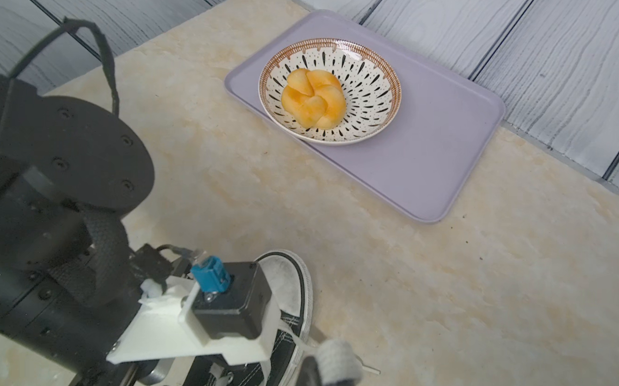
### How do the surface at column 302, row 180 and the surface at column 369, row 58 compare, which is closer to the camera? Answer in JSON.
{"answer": "surface at column 302, row 180"}

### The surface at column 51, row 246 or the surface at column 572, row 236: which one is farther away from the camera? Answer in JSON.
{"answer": "surface at column 572, row 236"}

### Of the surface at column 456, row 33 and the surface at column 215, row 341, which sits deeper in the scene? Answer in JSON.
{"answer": "surface at column 456, row 33"}

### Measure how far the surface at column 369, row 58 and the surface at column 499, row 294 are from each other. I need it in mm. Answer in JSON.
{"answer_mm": 351}

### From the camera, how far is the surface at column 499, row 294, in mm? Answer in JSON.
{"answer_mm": 337}

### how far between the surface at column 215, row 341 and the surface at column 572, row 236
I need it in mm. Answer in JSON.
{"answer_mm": 422}

